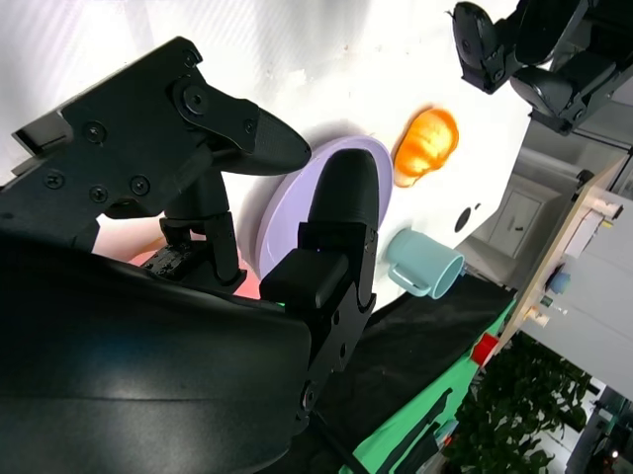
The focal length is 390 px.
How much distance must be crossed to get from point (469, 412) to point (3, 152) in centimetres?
472.2

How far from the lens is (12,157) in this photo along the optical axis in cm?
20.1

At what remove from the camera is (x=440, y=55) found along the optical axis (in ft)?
1.484

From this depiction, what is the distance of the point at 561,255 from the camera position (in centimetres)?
212.4

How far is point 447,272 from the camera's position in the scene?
1.917 feet

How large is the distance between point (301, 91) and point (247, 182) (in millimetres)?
88

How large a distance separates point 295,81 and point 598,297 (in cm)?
253.9

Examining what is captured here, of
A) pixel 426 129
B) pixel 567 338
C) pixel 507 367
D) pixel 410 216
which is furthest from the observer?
pixel 507 367

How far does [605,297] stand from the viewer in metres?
2.184

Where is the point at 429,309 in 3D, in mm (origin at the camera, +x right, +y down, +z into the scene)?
(313, 198, 1104)

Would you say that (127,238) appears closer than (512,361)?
Yes

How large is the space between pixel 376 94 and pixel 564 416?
5137 mm

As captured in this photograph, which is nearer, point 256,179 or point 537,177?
point 256,179

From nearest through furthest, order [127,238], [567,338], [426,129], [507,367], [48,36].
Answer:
[48,36]
[127,238]
[426,129]
[567,338]
[507,367]

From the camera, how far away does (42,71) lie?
0.635 ft

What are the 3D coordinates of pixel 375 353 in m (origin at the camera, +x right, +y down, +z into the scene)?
(0.143, 0.289, 0.994)

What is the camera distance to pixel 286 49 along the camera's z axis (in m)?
0.293

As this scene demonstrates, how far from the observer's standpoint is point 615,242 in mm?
2011

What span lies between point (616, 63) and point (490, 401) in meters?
4.700

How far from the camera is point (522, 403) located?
167.80 inches

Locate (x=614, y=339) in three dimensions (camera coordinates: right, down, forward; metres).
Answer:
(1.744, 0.588, 2.274)

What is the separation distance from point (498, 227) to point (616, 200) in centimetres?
56.1
